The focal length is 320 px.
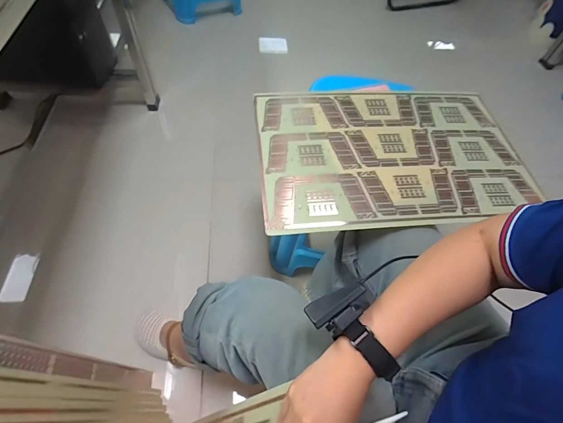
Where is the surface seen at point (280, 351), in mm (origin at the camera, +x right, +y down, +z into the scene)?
(-1, 179, 408)

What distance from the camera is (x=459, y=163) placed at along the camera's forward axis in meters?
0.60

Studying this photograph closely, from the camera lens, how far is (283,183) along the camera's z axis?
545mm

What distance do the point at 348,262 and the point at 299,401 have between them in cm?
28.8

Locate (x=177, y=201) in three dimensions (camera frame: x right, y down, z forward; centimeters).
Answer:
(-47.2, -4.6, 144.8)

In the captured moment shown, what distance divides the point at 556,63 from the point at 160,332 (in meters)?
2.13

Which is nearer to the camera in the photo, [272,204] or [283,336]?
[283,336]

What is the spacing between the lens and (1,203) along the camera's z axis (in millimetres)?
1073

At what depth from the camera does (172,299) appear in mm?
1513

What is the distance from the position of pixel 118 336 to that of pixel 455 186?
54.83 inches

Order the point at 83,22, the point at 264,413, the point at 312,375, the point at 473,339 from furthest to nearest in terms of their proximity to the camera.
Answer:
the point at 83,22 > the point at 473,339 > the point at 264,413 > the point at 312,375

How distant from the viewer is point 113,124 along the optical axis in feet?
3.97

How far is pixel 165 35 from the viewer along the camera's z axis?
1715 mm

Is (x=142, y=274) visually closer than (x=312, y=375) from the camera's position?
No

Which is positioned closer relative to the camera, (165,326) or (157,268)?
(165,326)

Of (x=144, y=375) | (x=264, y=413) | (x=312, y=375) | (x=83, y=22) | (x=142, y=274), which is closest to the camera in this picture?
(x=312, y=375)

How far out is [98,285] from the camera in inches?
53.00

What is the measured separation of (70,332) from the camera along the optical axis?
1.23m

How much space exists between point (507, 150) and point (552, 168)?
0.82 m

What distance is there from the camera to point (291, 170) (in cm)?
56.3

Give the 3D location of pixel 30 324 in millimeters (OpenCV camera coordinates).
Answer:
(-896, 404, 1136)

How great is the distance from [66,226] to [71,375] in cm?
93.0

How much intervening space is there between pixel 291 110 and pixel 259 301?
391 mm
